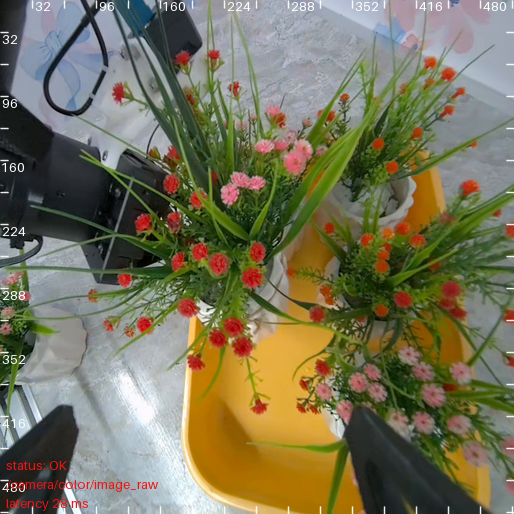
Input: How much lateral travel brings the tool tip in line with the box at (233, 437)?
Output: right: 19 mm
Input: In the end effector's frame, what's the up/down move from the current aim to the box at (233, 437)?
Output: down: 232 mm
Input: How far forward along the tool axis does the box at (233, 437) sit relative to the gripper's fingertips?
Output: 147 mm
